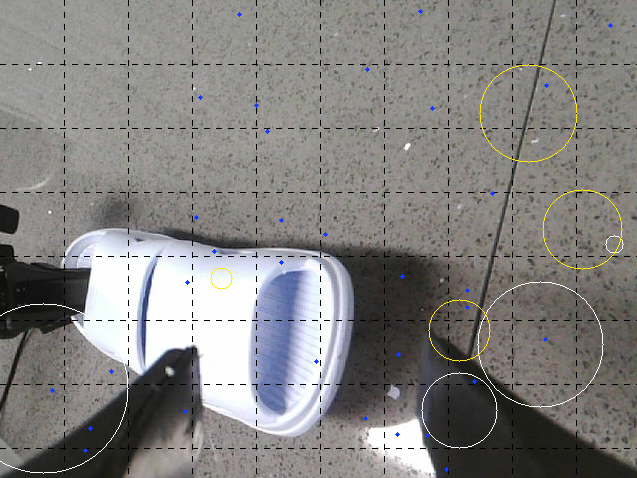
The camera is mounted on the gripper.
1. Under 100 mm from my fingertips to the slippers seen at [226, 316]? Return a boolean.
False
